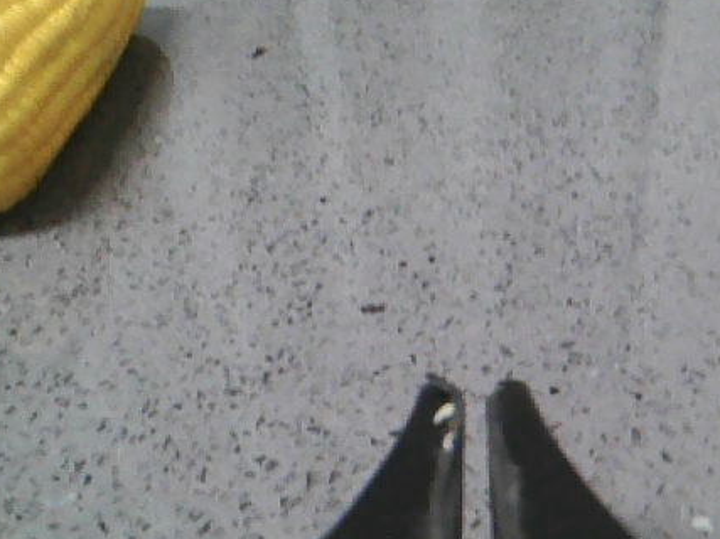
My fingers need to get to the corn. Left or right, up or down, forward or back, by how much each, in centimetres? Left 12.2 cm / up 3.6 cm / forward 13.8 cm.
